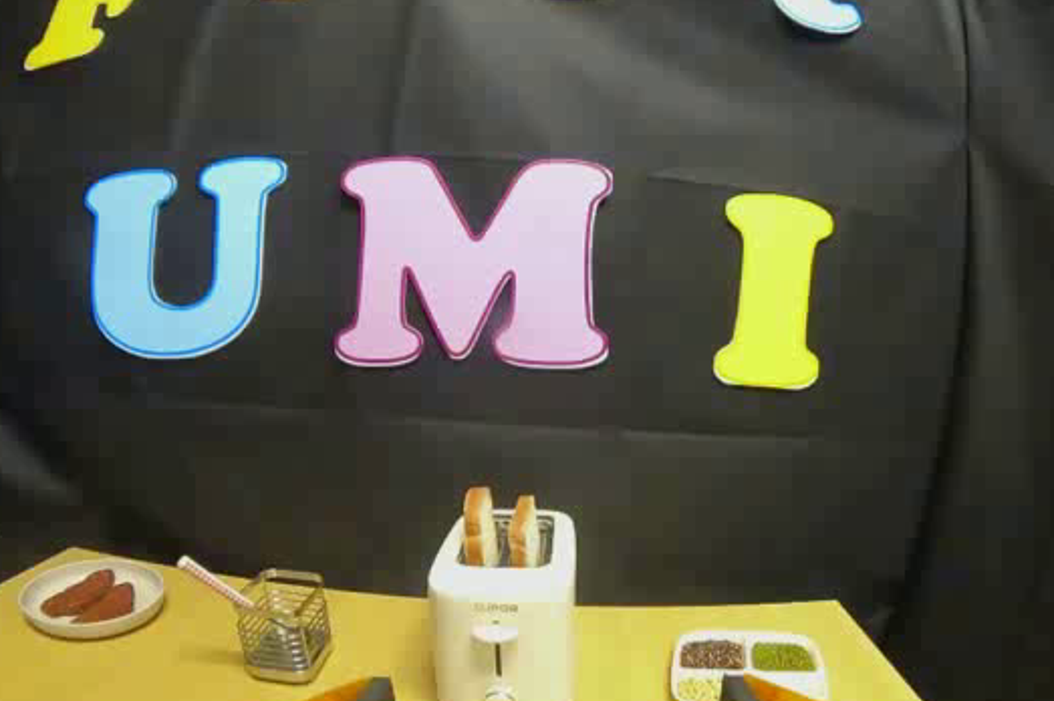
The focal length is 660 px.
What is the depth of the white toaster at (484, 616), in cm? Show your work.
Actual size ≈ 11.2 cm
Edge pixels: (432, 616), (571, 616)
Apparent size = 571 - 432 = 139 px
Distance from the camera = focal length × actual size / apparent size = 660 × 11.2 / 139 = 53.2 cm
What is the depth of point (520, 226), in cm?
80.9
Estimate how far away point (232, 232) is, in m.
0.783
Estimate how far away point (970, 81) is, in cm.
83.2
